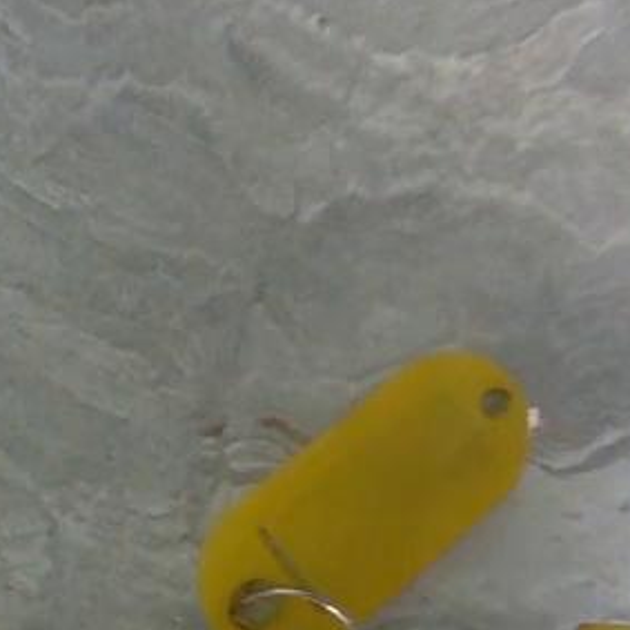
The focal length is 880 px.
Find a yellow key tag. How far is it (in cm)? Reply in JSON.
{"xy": [370, 504], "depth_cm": 10.9}
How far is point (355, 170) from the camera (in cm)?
10.7
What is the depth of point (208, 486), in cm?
10.8
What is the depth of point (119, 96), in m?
0.10
